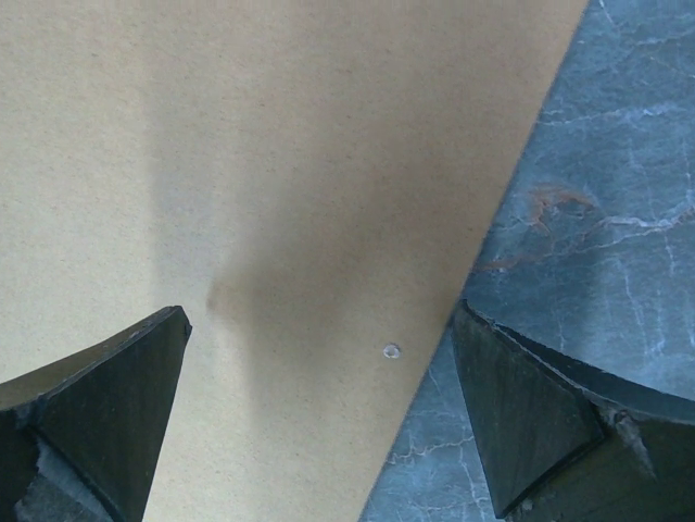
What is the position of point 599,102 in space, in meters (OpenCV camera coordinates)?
(0.072, -0.045, 0.138)

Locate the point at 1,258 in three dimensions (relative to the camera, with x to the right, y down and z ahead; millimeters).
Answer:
(-134, -1, 173)

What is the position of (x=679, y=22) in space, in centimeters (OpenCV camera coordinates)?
(8.9, -6.4, 13.1)

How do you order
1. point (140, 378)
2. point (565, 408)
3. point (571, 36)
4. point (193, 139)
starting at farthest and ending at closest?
point (193, 139)
point (571, 36)
point (140, 378)
point (565, 408)

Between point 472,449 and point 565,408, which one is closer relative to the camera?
point 565,408

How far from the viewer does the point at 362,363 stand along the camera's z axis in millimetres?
164

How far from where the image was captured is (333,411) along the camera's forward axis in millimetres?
169

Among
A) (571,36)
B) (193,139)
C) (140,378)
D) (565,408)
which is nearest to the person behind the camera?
(565,408)

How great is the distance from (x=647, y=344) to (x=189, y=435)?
0.165 meters

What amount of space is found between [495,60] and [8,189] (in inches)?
6.88

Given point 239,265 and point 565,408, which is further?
point 239,265

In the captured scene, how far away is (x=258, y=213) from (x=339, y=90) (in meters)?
0.049

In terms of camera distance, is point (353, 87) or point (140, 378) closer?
point (140, 378)

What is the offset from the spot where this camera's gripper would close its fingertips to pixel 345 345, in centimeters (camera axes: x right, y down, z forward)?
(0.9, 1.2, 1.5)

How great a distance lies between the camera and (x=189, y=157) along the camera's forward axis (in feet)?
0.524

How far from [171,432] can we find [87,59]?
0.465 feet

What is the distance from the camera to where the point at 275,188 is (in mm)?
159

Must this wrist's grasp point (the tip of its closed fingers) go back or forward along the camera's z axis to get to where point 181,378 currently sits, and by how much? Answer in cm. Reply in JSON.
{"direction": "forward", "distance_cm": 3.0}

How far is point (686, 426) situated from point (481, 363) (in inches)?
2.67

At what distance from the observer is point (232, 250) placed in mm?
166

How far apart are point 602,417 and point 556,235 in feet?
0.275

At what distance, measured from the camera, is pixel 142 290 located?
0.563 feet

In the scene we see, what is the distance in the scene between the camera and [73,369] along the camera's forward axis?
0.291 feet

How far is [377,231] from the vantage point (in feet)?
0.510

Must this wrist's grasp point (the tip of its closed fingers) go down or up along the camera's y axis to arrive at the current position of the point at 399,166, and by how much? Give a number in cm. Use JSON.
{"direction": "up", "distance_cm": 4.7}

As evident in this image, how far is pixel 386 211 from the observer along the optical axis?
0.154 m

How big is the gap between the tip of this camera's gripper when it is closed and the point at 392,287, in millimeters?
27
